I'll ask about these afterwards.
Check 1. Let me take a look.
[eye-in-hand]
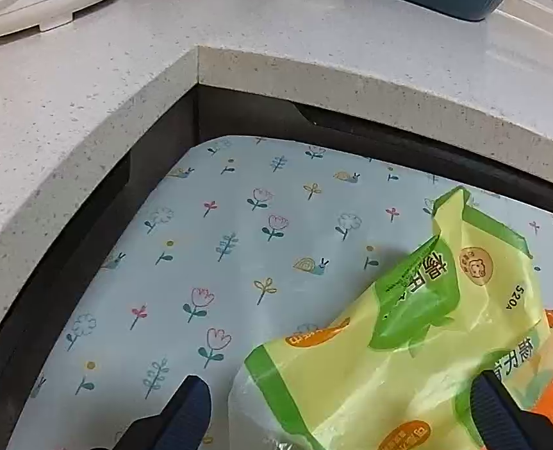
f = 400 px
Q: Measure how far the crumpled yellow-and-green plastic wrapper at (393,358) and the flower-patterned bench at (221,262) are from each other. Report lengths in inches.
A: 5
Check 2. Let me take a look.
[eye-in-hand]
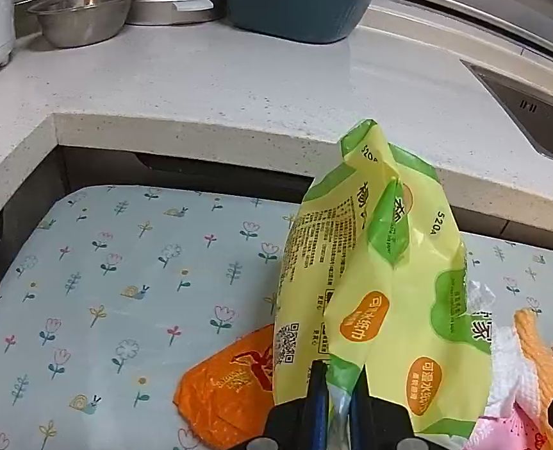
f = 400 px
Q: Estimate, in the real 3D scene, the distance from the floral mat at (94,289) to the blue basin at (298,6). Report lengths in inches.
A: 19
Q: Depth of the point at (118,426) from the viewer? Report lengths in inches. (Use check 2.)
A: 8
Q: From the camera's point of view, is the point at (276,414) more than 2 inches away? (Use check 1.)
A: yes
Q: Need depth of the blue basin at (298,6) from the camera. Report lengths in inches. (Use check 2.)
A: 21
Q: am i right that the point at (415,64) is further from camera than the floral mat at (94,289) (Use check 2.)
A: yes
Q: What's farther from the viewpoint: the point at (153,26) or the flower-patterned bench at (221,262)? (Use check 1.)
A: point at (153,26)
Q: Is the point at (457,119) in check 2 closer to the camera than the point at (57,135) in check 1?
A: no
